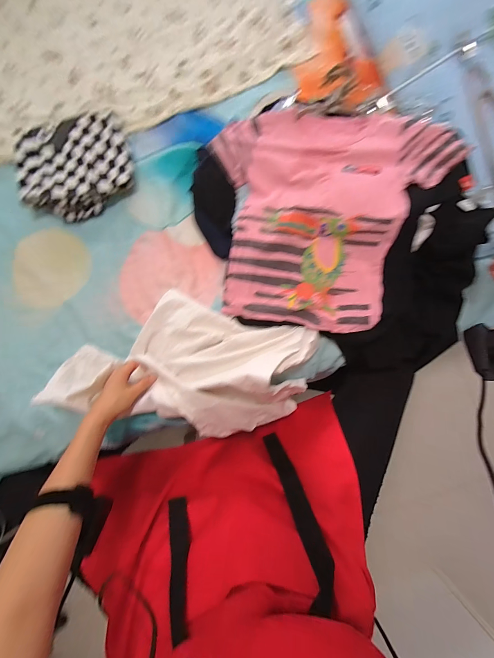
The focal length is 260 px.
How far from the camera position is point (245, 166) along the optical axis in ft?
1.644

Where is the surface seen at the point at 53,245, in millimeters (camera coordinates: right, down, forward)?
(-397, -172, 538)

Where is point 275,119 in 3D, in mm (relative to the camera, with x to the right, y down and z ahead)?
(53, -394, 493)

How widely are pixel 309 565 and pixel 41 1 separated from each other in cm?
128.7

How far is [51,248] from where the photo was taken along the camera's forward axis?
53.7cm

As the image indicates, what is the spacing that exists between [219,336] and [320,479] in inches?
11.57

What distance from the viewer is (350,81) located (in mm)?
515

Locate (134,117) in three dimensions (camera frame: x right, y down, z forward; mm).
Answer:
(-241, -451, 559)

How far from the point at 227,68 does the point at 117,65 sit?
0.833 ft

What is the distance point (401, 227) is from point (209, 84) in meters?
0.525

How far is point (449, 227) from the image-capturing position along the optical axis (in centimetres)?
44.6

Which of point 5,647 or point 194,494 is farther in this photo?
point 194,494

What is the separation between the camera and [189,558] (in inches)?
14.75

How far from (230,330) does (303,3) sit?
0.754 meters

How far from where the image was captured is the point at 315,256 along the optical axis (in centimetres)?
46.2

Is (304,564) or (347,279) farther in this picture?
(347,279)

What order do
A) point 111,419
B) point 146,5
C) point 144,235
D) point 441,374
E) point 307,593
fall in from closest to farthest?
point 307,593, point 111,419, point 144,235, point 146,5, point 441,374

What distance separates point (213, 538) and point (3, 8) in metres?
1.249

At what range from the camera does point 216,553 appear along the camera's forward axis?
0.367m

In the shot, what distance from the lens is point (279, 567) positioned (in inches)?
13.28

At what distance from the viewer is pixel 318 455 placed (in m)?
0.457

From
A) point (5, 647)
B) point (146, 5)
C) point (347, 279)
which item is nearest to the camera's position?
point (5, 647)

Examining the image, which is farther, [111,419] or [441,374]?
[441,374]
